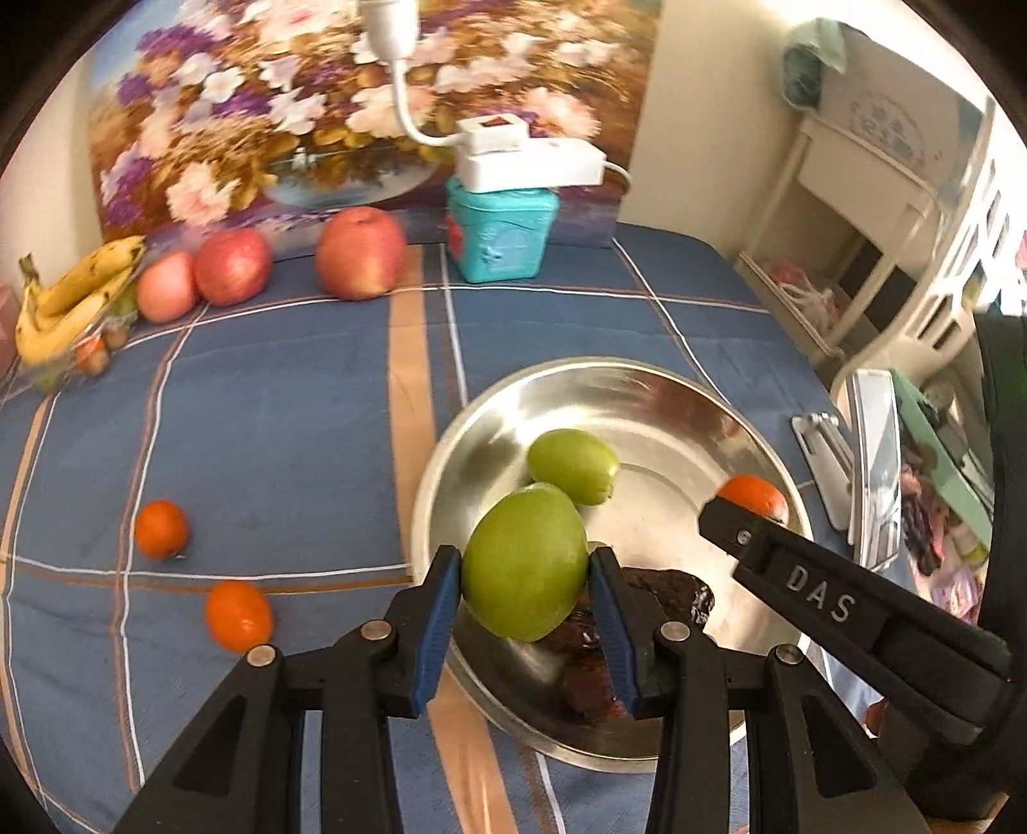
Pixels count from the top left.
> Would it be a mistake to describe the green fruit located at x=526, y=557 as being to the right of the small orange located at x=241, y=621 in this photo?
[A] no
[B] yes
[A] no
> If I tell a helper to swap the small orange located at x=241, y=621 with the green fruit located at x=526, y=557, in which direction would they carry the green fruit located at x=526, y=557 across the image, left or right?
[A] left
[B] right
[A] left
